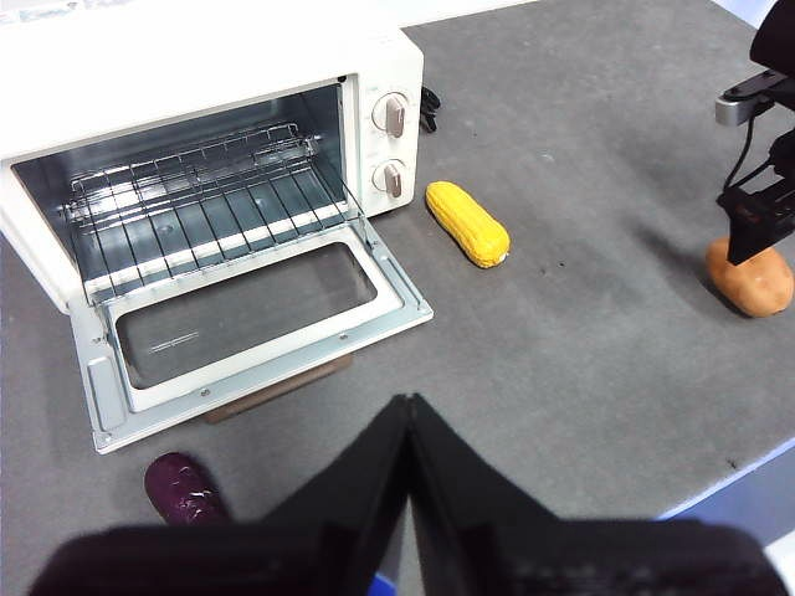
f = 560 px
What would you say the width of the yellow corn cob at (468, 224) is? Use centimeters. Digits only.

4.5

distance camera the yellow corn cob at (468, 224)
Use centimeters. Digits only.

59.5

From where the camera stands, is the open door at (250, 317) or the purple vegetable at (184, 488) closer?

purple vegetable

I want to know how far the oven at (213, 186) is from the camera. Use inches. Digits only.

24.3

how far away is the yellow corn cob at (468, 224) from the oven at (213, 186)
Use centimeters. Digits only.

28.1

